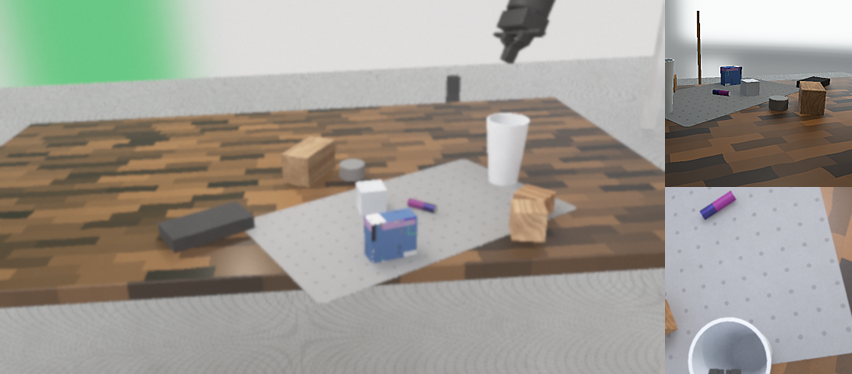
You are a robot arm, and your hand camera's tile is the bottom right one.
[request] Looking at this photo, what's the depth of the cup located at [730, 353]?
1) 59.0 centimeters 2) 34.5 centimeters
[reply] 2
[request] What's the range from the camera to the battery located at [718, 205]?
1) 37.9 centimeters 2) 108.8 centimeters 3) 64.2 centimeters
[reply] 1
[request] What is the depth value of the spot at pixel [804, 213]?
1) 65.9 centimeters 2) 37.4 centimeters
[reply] 2
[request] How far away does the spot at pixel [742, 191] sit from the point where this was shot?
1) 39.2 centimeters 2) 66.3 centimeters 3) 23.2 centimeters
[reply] 1
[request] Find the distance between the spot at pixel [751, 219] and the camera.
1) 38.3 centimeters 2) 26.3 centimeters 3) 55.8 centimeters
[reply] 1
